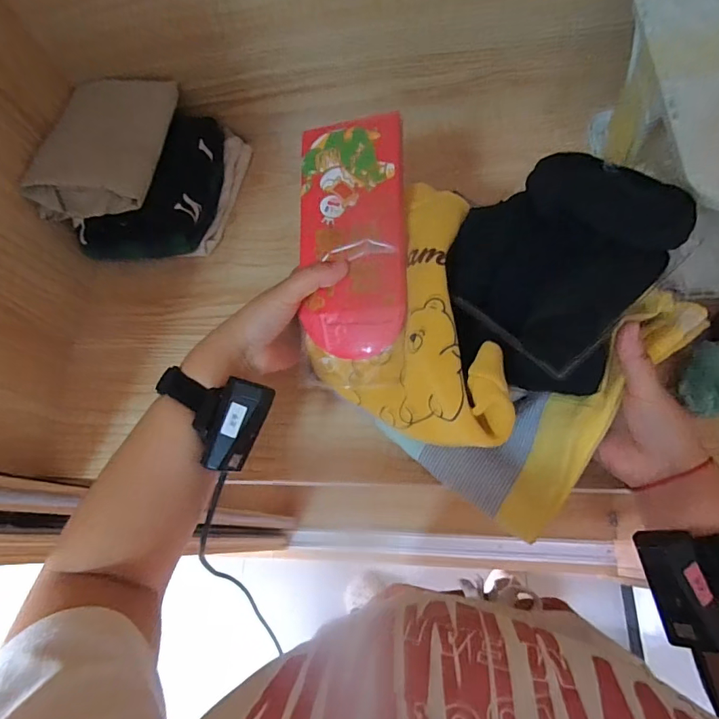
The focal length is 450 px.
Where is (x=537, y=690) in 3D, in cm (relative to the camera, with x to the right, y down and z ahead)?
(8.7, 16.1, 21.8)

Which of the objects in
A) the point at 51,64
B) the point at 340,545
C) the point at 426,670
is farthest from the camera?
the point at 340,545

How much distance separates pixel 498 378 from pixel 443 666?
18.1 centimetres

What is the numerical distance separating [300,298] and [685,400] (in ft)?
1.142

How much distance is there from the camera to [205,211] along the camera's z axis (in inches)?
21.74

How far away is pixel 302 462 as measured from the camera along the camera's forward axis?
461mm

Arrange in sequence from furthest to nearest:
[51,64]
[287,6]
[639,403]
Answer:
1. [51,64]
2. [287,6]
3. [639,403]

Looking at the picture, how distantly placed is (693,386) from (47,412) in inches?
25.53

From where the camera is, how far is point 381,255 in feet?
1.179

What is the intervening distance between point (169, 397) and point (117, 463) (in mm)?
59

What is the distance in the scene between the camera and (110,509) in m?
0.309

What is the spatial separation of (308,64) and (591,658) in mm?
595

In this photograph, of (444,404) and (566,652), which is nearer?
(566,652)

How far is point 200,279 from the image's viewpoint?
0.540 meters

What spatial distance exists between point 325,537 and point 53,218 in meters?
0.971

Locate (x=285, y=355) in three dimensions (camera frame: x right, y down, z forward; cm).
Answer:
(-6.6, -0.4, 40.2)

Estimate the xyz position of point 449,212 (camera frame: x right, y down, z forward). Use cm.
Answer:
(7.2, -11.8, 35.9)

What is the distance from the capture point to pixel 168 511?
31.6 centimetres

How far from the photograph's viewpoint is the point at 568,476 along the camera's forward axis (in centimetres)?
34.8

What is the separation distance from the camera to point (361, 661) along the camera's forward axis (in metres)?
0.227

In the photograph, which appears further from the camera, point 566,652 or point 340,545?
point 340,545

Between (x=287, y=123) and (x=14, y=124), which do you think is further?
(x=287, y=123)

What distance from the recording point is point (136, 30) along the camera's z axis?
49.5 centimetres
